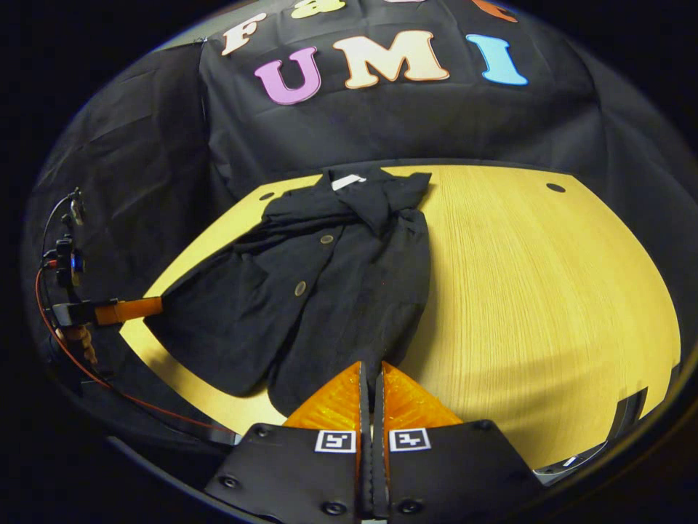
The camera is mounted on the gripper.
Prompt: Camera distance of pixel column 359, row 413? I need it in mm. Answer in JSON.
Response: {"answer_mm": 84}

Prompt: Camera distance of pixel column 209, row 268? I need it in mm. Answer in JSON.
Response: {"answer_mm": 358}

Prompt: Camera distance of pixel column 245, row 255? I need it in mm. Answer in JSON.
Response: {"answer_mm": 390}

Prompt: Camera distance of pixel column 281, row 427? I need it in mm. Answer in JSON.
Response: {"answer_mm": 66}

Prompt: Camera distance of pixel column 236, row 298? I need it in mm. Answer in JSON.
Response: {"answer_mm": 320}

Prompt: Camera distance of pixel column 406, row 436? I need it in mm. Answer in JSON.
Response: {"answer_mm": 60}

